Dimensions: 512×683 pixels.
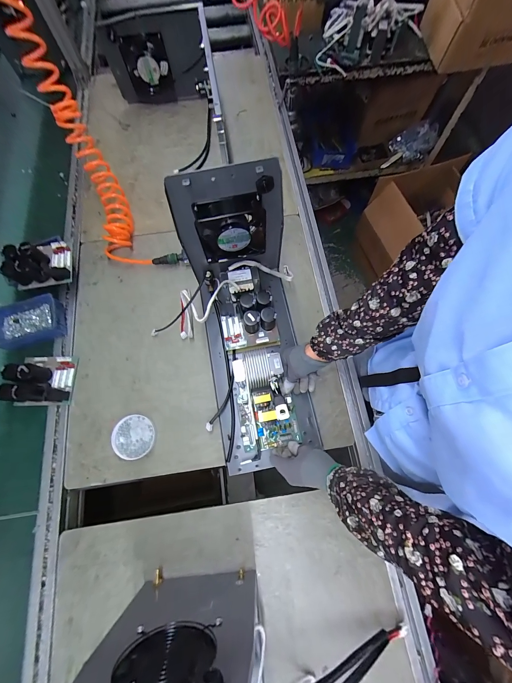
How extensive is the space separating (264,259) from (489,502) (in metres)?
0.557

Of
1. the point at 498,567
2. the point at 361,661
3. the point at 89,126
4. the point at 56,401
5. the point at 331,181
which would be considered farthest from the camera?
the point at 331,181

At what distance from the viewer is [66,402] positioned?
589mm

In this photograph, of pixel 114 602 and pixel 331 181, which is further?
pixel 331 181

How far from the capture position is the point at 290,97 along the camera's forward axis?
0.880 m

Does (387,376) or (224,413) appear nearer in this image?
(387,376)

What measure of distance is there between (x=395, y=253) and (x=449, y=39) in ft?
2.660

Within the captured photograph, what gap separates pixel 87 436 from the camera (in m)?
0.573

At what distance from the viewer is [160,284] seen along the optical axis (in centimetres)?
68.7

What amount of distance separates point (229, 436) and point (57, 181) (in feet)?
2.881

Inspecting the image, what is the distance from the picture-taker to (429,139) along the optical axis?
4.122 feet

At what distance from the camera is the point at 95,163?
0.694m

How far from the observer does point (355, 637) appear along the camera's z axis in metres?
0.458

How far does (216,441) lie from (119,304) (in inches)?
16.34

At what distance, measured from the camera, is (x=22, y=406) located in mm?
597

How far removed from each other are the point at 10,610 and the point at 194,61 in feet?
4.732

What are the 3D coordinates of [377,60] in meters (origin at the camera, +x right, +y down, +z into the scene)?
(0.428, -0.989, 0.940)

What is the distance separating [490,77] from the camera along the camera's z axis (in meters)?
1.073

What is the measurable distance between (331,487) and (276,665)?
33.1 centimetres

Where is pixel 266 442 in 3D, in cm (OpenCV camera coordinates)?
(2.1, 20.6, 54.2)

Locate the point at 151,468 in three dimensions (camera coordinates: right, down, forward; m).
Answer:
(-0.212, 0.259, 0.544)

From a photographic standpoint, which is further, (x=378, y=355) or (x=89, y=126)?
(x=89, y=126)

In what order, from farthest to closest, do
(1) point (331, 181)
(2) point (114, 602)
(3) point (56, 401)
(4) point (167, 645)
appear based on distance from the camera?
(1) point (331, 181) > (3) point (56, 401) > (2) point (114, 602) > (4) point (167, 645)
